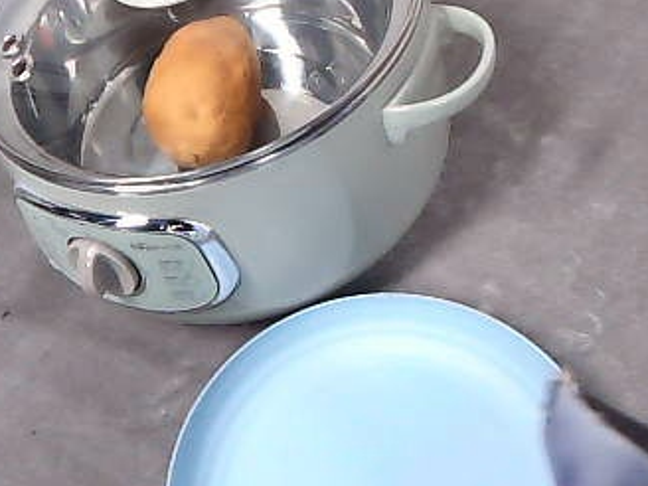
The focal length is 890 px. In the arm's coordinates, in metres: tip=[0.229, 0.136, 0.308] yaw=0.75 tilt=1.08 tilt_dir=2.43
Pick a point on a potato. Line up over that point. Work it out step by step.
Potato: at (200, 93)
Where the gripper would land: below the image
Gap right in the image: about -0.058 m
Gap up in the image: about 0.292 m
Image right, in the arm's axes = (cos(yaw), sin(yaw)) = (cos(0.75), sin(0.75)) = (0.732, 0.682)
Image up, in the arm's axes = (-sin(yaw), cos(yaw)) = (-0.682, 0.732)
Move = gap right * image right + gap up * image up = -0.058 * (0.732, 0.682) + 0.292 * (-0.682, 0.732) = (-0.242, 0.174) m
Goal = tip + move = (0.229, 0.136) + (-0.242, 0.174) = (-0.013, 0.310) m
Distance to move = sqrt((-0.242)^2 + 0.174^2) = 0.298 m
Lined up to begin with (within 0.02 m)? 0.298 >= 0.02, so no
